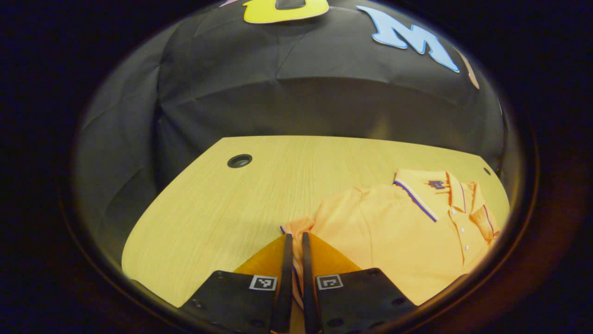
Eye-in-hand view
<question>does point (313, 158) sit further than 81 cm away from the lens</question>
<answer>no</answer>
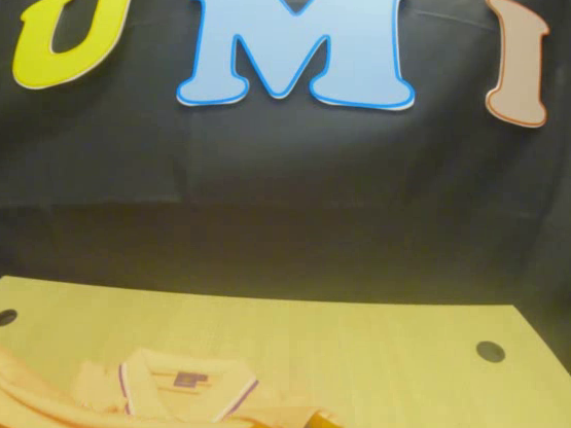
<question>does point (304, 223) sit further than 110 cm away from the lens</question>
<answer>no</answer>
